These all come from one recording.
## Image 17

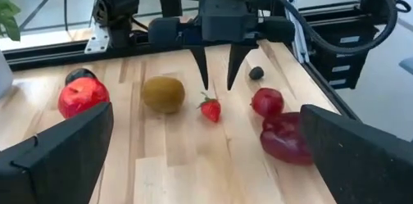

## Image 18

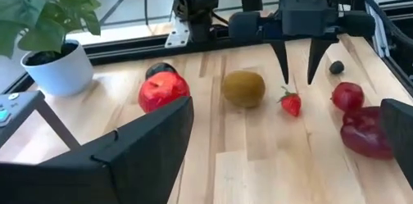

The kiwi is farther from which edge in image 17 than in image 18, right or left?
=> right
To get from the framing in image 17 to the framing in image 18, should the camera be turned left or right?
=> left
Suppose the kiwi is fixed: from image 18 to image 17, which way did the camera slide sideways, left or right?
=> right
